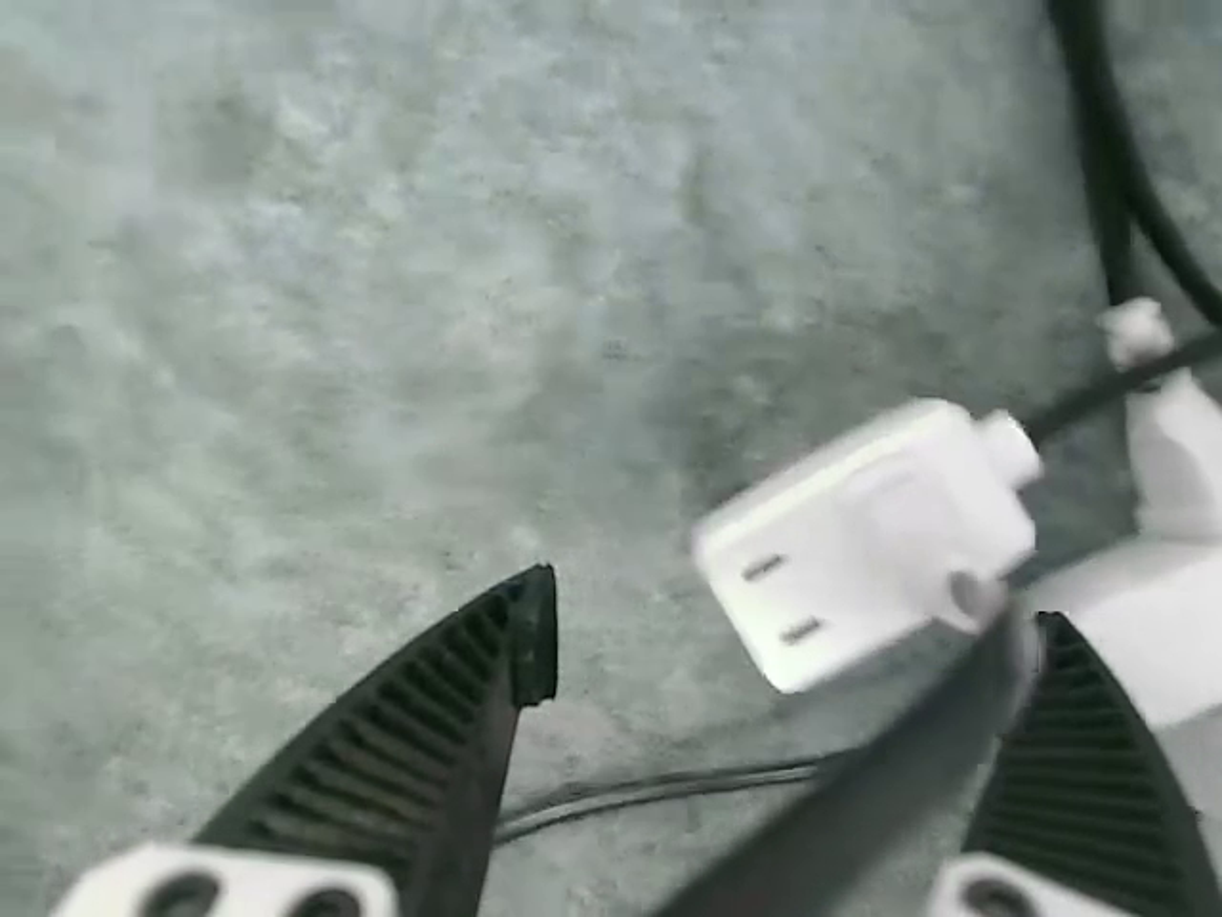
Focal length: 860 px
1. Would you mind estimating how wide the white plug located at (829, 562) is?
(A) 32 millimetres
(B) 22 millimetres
(A) 32 millimetres
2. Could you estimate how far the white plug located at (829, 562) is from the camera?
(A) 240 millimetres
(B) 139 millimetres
(B) 139 millimetres
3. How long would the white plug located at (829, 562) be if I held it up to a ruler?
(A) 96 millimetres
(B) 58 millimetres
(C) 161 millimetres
(B) 58 millimetres
